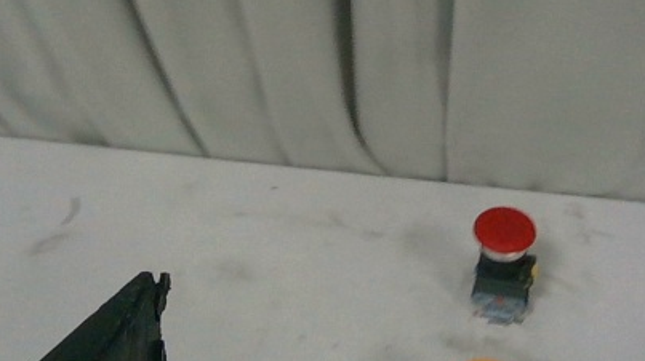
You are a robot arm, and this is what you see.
Swinging the camera left or right would put the red-capped button at pixel [501, 229] closer to the centre of view. Which is it?
[A] left
[B] right
[B] right
Which side of the image has the red-capped button at pixel [501, 229] in it, left or right?
[A] left
[B] right
[B] right
